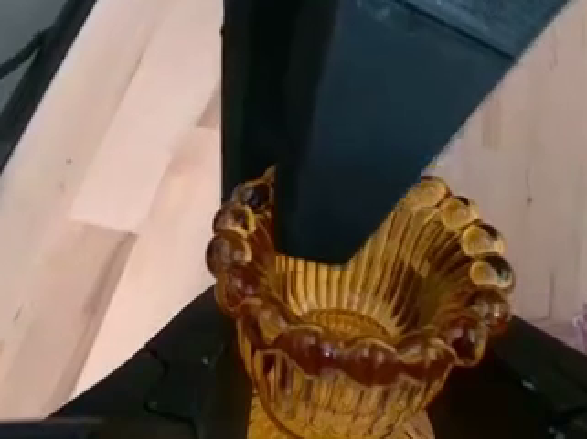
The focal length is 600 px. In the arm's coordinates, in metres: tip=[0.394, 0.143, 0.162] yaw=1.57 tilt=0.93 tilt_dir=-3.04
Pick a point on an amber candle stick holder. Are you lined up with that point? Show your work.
Amber candle stick holder: at (434, 289)
Where the gripper would land if lowered straight down: (341, 296)
Gap right in the image ≈ 0.015 m
Gap up in the image ≈ -0.008 m
Image right, in the arm's axes = (cos(yaw), sin(yaw)) = (cos(1.57), sin(1.57)) = (0.001, 1.000)
Image up, in the arm's axes = (-sin(yaw), cos(yaw)) = (-1.000, 0.001)
Move = gap right × image right + gap up × image up = 0.015 × (0.001, 1.000) + (-0.008) × (-1.000, 0.001) = (0.008, 0.015) m
New position = tip + move = (0.394, 0.143) + (0.008, 0.015) = (0.402, 0.158) m
Length of the move = √(0.008² + 0.015²) = 0.017 m
Lined up (within 0.02 m)? 0.017 < 0.02, so yes
